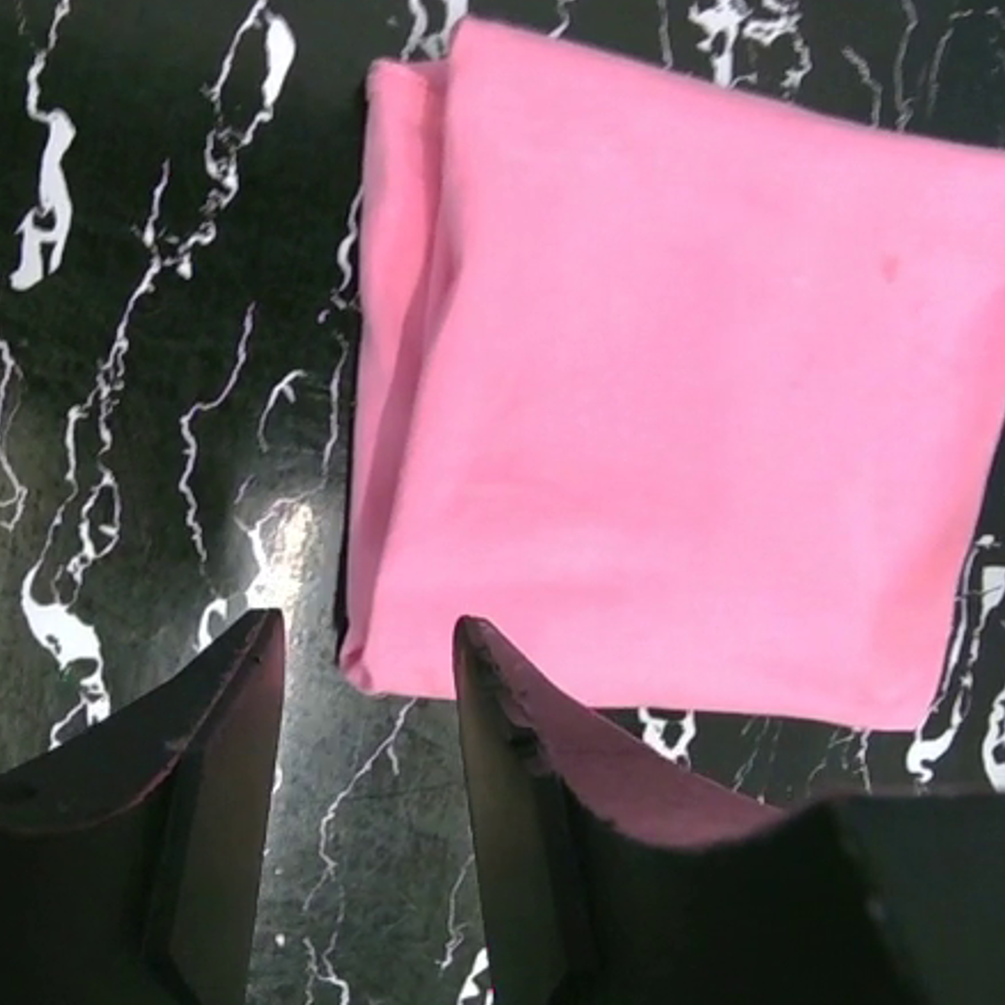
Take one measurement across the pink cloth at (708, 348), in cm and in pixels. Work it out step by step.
Actual size ≈ 20.1 cm
Edge pixels: (683, 707), (727, 91)
Size in the image = √((727 − 683)² + (707 − 91)²) = 618 px
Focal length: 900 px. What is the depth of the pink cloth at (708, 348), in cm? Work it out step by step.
Distance from the camera = focal length × actual size ÷ size in the image = 900 × 20.1 ÷ 618 = 29.3 cm
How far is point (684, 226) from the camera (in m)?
0.279
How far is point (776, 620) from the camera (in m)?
0.310
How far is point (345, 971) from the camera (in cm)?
31.1
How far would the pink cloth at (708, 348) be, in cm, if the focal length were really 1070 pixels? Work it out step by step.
Distance from the camera = focal length × actual size ÷ size in the image = 1070 × 20.1 ÷ 618 = 34.8 cm
